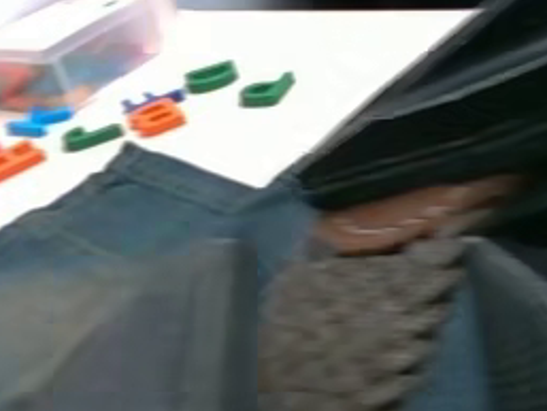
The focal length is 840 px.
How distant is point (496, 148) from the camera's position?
10.4 cm

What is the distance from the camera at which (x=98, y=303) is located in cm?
39.9

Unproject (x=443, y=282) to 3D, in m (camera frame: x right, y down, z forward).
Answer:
(0.019, 0.009, 0.094)

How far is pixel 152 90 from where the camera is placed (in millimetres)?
663

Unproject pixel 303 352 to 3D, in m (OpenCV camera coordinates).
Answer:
(0.003, 0.017, 0.095)

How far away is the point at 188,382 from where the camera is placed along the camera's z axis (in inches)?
2.68

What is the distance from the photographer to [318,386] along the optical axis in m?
0.09

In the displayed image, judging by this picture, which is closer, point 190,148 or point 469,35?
point 469,35

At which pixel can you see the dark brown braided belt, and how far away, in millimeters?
(350, 348), 93 millimeters

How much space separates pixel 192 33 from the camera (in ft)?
2.52

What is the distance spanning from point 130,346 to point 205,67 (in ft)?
1.98

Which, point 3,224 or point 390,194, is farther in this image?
point 3,224

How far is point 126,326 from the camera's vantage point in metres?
0.08

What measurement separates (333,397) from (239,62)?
598 mm

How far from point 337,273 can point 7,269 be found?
385 mm

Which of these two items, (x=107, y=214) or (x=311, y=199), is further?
(x=107, y=214)

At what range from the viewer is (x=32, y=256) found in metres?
0.46

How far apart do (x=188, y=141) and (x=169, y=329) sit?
19.31 inches
